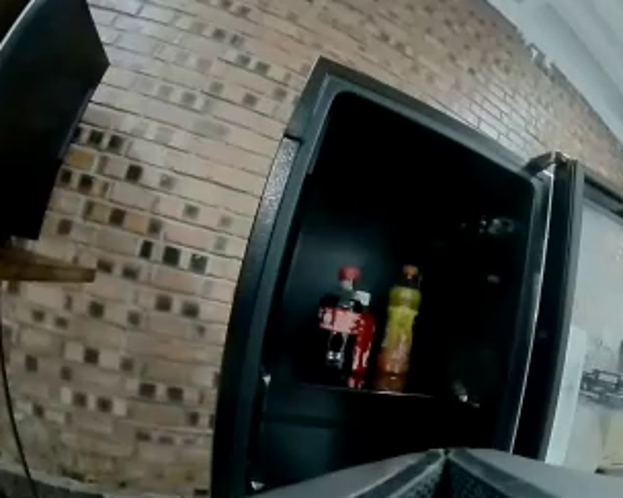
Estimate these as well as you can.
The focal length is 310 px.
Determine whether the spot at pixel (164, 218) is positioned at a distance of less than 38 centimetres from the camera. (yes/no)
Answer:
No.
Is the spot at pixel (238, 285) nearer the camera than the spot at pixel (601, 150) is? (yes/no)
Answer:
Yes.
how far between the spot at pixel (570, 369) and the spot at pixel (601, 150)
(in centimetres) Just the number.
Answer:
223
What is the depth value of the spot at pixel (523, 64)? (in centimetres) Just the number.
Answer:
136
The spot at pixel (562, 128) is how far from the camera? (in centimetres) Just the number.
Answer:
140
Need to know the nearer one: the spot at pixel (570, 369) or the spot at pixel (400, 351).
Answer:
spot at pixel (570, 369)
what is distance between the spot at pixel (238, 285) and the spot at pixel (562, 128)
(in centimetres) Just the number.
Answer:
202
